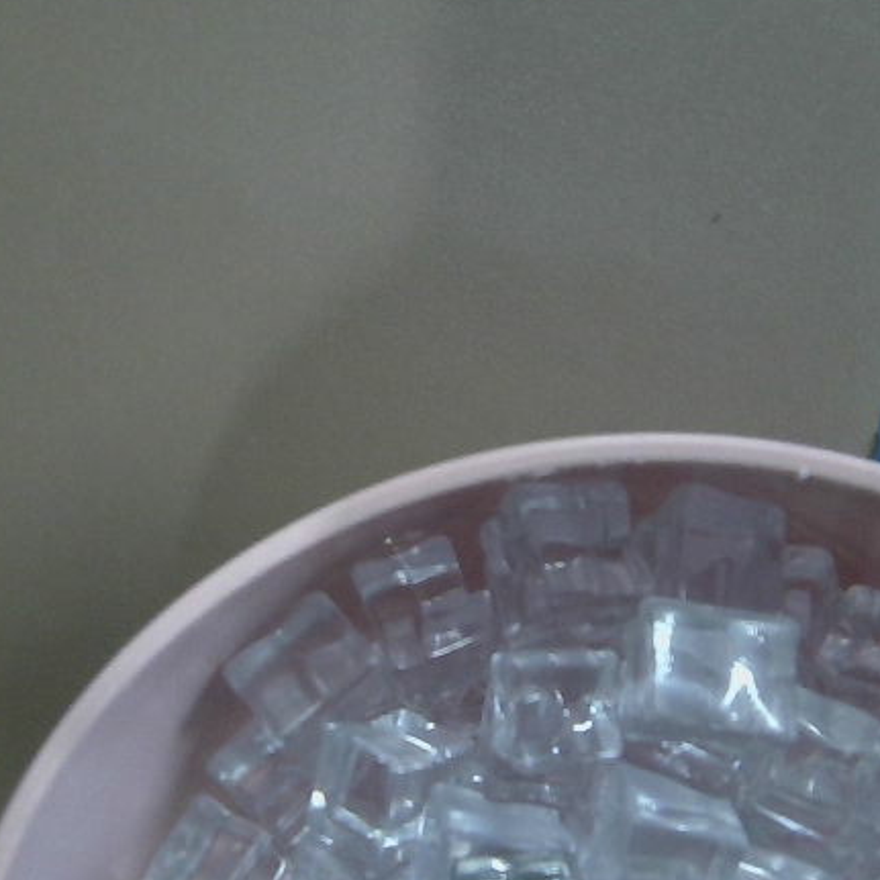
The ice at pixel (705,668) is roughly 2.6 cm across.
